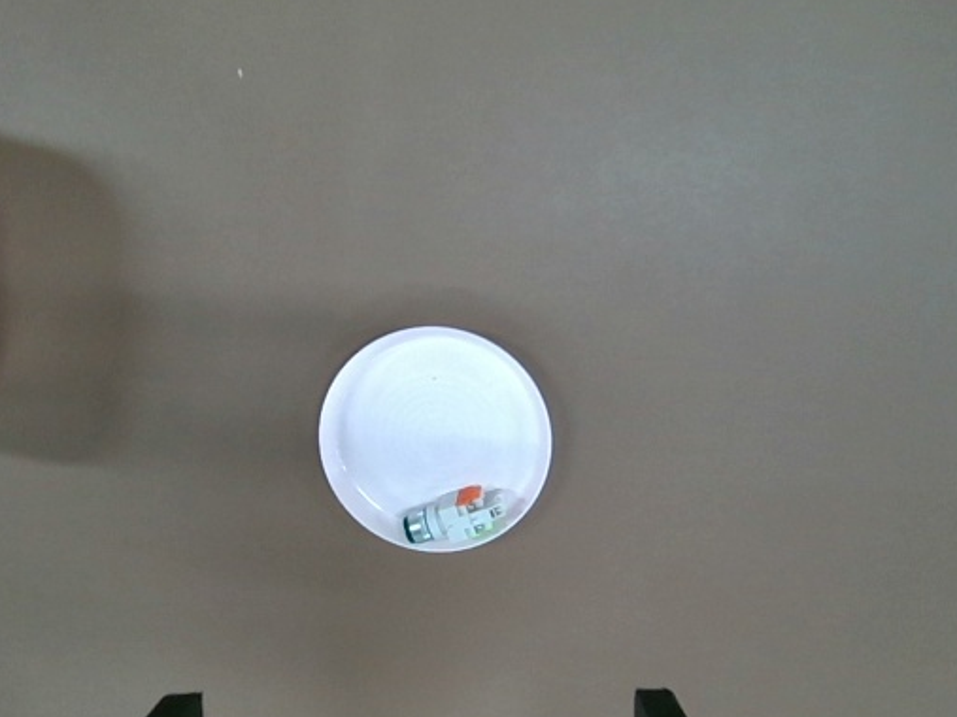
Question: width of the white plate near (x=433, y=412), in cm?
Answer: 18.3 cm

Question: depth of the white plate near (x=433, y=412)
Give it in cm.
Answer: 57.9 cm

